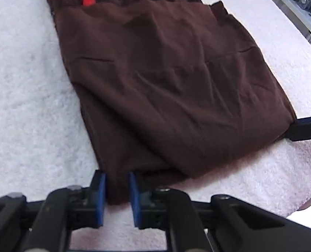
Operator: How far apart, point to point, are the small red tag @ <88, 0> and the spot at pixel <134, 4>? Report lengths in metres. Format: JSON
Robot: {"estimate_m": 0.045}
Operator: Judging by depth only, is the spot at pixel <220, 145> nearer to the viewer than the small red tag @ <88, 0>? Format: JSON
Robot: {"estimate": true}
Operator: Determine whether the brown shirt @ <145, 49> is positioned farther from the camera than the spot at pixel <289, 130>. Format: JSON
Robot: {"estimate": false}
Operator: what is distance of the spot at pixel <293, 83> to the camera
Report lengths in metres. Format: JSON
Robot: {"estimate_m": 0.354}
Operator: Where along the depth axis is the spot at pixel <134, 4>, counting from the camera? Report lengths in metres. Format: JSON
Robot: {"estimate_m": 0.246}
